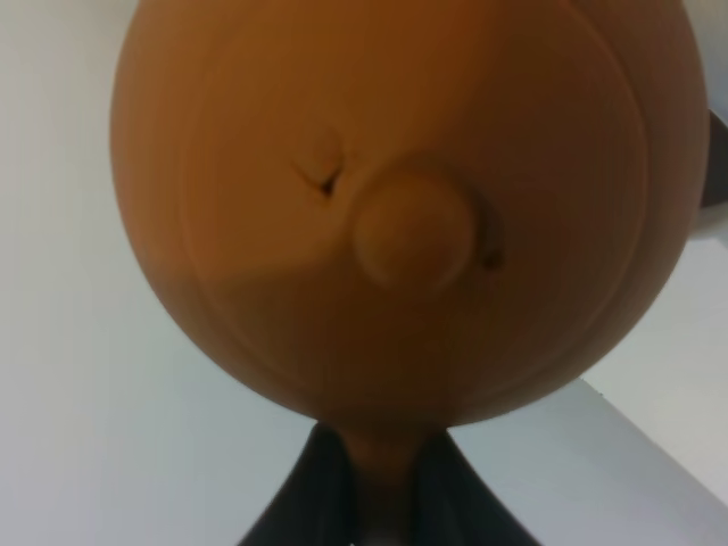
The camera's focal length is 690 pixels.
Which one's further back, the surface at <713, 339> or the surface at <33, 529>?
the surface at <33, 529>
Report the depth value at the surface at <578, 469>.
approximately 13.3 inches
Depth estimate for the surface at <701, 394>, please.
approximately 11.4 inches
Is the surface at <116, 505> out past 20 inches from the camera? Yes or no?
no
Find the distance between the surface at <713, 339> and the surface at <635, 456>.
approximately 3.7 inches
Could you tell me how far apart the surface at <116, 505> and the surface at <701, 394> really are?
approximately 11.2 inches
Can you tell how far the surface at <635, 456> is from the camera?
approximately 13.2 inches
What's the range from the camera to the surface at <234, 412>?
approximately 13.5 inches
